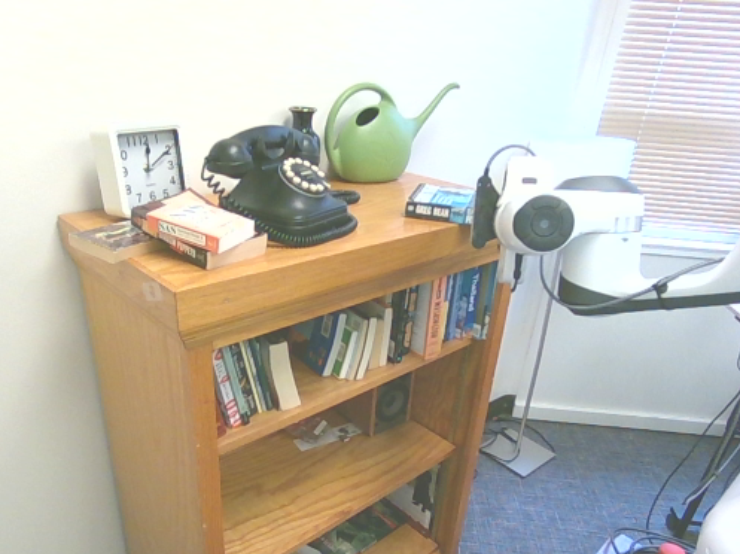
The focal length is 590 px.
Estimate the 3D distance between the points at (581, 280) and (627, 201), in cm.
10.7
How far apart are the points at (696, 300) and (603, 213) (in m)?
0.145
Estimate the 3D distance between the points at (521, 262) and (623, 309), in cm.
19.2
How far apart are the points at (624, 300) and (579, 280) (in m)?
0.058
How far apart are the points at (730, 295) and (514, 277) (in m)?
0.296
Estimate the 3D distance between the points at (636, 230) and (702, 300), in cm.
12.2
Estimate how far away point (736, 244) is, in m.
0.625
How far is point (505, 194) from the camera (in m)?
0.847
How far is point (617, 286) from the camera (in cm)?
74.3
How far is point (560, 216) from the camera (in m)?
0.708
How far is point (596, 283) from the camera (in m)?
0.753
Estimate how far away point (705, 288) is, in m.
0.660
